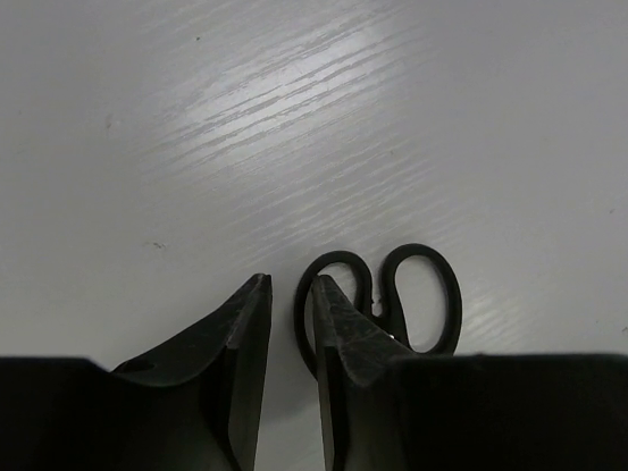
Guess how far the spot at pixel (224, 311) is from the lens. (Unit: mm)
The camera is 106 mm from the spot at pixel (224, 311).
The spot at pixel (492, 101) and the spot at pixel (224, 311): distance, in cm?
Approximately 11.9 cm.
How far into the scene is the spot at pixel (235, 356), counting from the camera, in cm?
The depth is 8.6 cm.
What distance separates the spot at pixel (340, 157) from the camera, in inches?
Roughly 5.9 in.
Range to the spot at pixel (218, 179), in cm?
The spot at pixel (218, 179) sits about 14.5 cm away.
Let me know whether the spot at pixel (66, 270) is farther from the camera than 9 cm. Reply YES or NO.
YES.
